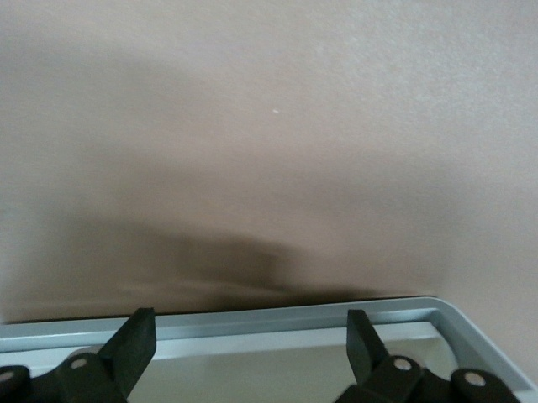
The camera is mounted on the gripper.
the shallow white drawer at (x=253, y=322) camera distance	0.188 metres.
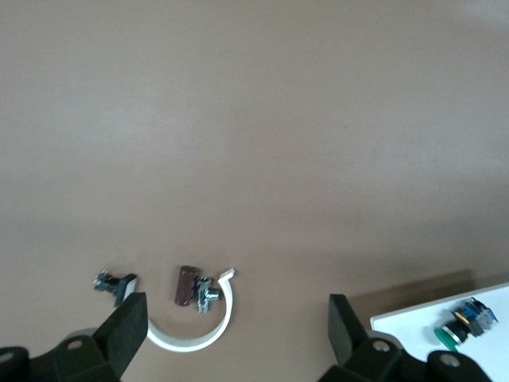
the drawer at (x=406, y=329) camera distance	0.471 metres.
